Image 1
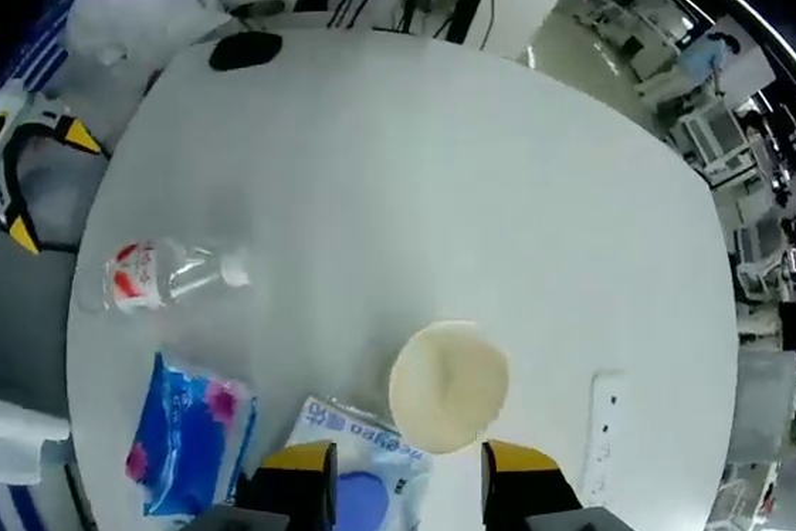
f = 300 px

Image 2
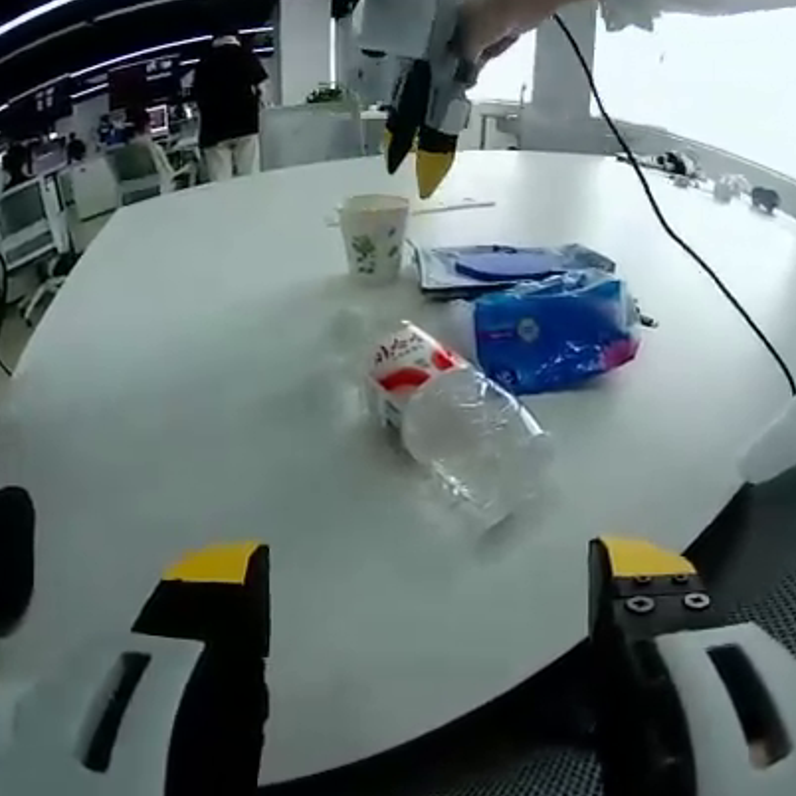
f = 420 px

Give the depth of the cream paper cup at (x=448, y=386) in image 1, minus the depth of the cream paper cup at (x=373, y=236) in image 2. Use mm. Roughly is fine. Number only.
-229
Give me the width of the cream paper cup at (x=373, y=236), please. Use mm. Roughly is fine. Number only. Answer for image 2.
60
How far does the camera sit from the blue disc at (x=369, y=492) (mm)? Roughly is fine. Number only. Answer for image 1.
197
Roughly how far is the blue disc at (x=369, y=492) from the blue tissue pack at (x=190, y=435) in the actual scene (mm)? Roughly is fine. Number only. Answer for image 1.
141
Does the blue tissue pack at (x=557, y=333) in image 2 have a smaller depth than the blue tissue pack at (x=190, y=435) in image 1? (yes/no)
No.
